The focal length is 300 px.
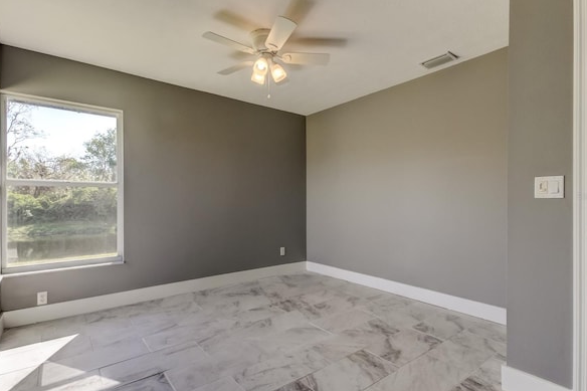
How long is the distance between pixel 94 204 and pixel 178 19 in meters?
2.13

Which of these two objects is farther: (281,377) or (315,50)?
(315,50)

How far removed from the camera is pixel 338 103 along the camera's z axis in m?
4.40

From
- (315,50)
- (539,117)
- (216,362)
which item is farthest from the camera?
(315,50)

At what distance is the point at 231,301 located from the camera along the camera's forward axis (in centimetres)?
346

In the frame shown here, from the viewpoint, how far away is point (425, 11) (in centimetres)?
226

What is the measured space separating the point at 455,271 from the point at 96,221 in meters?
3.89

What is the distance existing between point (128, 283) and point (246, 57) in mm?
2753

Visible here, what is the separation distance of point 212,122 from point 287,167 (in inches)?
54.5

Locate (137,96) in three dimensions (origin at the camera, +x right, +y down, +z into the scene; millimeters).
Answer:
(-1804, -1136, 3445)

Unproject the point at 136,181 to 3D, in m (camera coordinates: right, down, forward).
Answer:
(-1.81, -0.16, 3.43)

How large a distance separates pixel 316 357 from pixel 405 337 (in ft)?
2.81

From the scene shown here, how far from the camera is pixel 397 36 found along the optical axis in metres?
2.60

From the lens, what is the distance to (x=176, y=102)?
3.72 metres

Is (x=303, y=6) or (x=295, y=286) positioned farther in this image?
(x=295, y=286)

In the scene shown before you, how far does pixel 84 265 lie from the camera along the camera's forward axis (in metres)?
3.11

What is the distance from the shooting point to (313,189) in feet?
16.2

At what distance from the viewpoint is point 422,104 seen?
11.4ft

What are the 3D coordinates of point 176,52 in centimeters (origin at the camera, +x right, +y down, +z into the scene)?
(-113, -137, 288)

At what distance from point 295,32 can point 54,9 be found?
1.83 metres

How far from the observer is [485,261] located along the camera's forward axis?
9.68 ft

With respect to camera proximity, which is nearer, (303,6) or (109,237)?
(303,6)

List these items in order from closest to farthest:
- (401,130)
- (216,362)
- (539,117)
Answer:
1. (539,117)
2. (216,362)
3. (401,130)
